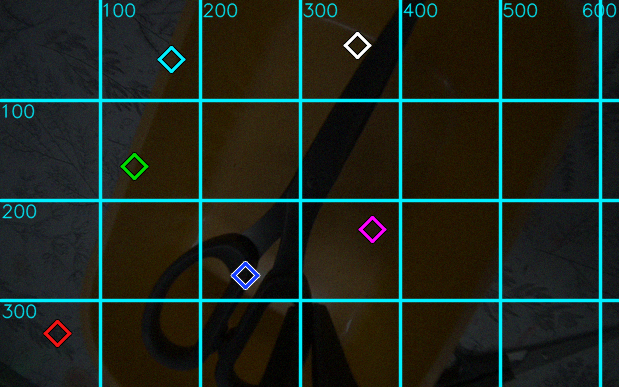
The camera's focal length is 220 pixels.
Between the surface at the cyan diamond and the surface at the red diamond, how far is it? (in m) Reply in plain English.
0.243 m or so.
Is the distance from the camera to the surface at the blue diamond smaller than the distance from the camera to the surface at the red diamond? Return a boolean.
true
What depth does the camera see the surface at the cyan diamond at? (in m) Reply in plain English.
About 0.095 m from the camera.
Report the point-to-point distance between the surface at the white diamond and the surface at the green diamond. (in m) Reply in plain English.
About 0.147 m, straight-line.
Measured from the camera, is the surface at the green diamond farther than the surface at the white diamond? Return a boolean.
false
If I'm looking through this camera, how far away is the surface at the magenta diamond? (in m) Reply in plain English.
Maybe 0.152 m.
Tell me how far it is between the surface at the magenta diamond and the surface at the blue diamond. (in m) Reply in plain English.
Roughly 0.095 m in a straight line.
